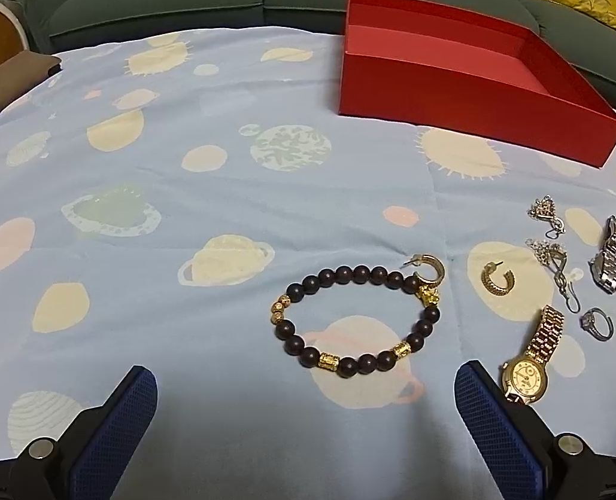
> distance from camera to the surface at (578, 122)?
219 mm.
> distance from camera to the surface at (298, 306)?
161 mm.
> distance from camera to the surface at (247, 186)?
209 mm.
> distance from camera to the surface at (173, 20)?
788 mm.
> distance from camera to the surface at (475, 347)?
149 mm.
